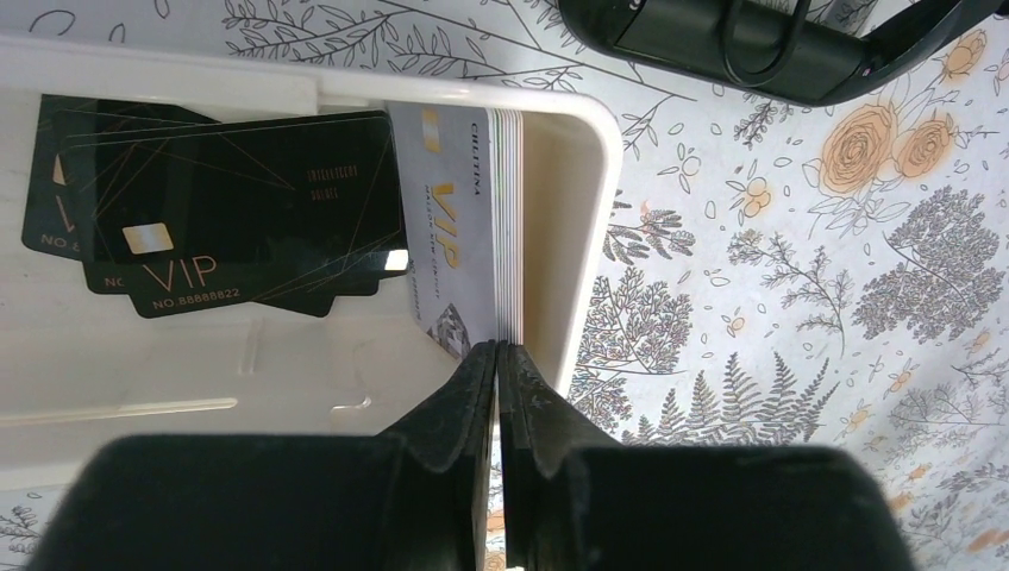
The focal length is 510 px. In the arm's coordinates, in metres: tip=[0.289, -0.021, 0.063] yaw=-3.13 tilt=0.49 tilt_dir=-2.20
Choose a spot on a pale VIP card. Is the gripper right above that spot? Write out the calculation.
Pale VIP card: at (446, 300)
Going straight down, the gripper lands at: (461, 282)
Error right in the image ≈ -0.011 m
Error up in the image ≈ 0.008 m (measured in the arm's xy plane; from this camera angle, the point appears below the landing spot)
Image right, in the arm's axes = (cos(yaw), sin(yaw)) = (cos(-3.13), sin(-3.13)) = (-1.000, -0.012)
Image up, in the arm's axes = (-sin(yaw), cos(yaw)) = (0.012, -1.000)
Move = error right × image right + error up × image up = -0.011 × (-1.000, -0.012) + 0.008 × (0.012, -1.000) = (0.011, -0.008) m
New position = tip + move = (0.289, -0.021) + (0.011, -0.008) = (0.300, -0.029) m
Length of the move = √(0.011² + (-0.008)²) = 0.014 m
Lined up (within 0.02 m)? 0.014 < 0.02, so yes
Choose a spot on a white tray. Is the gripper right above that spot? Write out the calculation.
White tray: at (246, 368)
Going straight down, the gripper lands at: (461, 282)
Error right in the image ≈ -0.073 m
Error up in the image ≈ -0.007 m
Image right, in the arm's axes = (cos(yaw), sin(yaw)) = (cos(-3.13), sin(-3.13)) = (-1.000, -0.012)
Image up, in the arm's axes = (-sin(yaw), cos(yaw)) = (0.012, -1.000)
Move = error right × image right + error up × image up = -0.073 × (-1.000, -0.012) + (-0.007) × (0.012, -1.000) = (0.073, 0.008) m
New position = tip + move = (0.289, -0.021) + (0.073, 0.008) = (0.362, -0.013) m
Length of the move = √(0.073² + 0.008²) = 0.073 m
Lined up (within 0.02 m)? 0.073 ≥ 0.02, so no
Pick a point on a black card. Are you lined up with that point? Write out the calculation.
Black card: at (236, 202)
Going straight down, the gripper lands at: (461, 282)
Error right in the image ≈ -0.069 m
Error up in the image ≈ 0.039 m
Image right, in the arm's axes = (cos(yaw), sin(yaw)) = (cos(-3.13), sin(-3.13)) = (-1.000, -0.012)
Image up, in the arm's axes = (-sin(yaw), cos(yaw)) = (0.012, -1.000)
Move = error right × image right + error up × image up = -0.069 × (-1.000, -0.012) + 0.039 × (0.012, -1.000) = (0.069, -0.038) m
New position = tip + move = (0.289, -0.021) + (0.069, -0.038) = (0.358, -0.059) m
Length of the move = √(0.069² + (-0.038)²) = 0.079 m
Lined up (within 0.02 m)? 0.079 ≥ 0.02, so no
